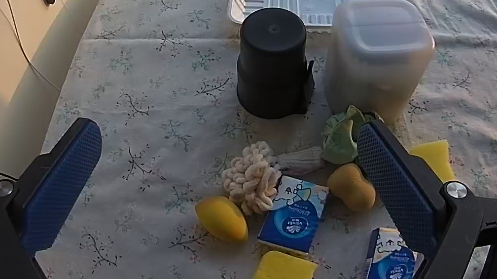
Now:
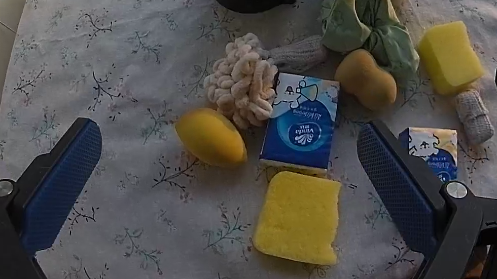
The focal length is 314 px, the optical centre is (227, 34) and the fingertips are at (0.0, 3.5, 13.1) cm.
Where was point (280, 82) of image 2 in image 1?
[282, 183]
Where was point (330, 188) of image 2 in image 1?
[309, 267]
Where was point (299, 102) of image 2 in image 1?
[294, 200]
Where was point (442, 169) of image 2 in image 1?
[401, 262]
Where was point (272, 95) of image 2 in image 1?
[274, 193]
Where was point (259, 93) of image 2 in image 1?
[264, 191]
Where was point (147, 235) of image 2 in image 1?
out of view
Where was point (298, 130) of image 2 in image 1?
[290, 222]
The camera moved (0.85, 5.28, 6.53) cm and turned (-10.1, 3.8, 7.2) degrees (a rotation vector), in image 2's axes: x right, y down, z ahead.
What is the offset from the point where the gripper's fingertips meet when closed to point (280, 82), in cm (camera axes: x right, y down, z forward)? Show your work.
Match in image 1: (282, 183)
Lens distortion: too large to triangulate
Depth: about 25.0 cm
Right of the camera = (x - centre x) * depth / focal length = (280 - 227) * 25.0 / 314 = 4.2 cm
Down from the camera = (y - centre y) * depth / focal length = (82 - 34) * 25.0 / 314 = 3.8 cm
From the fingertips = (right, down, depth) - fingertips = (4.2, 3.8, 25.0) - (0.0, 3.5, 13.1) = (4.2, 0.3, 11.9) cm
If I closed now, would that point be between the fingertips? no
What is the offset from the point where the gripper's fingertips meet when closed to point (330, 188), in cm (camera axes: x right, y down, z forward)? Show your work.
Match in image 1: (309, 267)
Lens distortion: too large to triangulate
Depth: about 19.6 cm
Right of the camera: about 7.4 cm
Down from the camera: about 11.1 cm
From the fingertips = (right, down, depth) - fingertips = (7.4, 11.1, 19.6) - (0.0, 3.5, 13.1) = (7.4, 7.6, 6.5) cm
If I closed now, would that point be between the fingertips? no
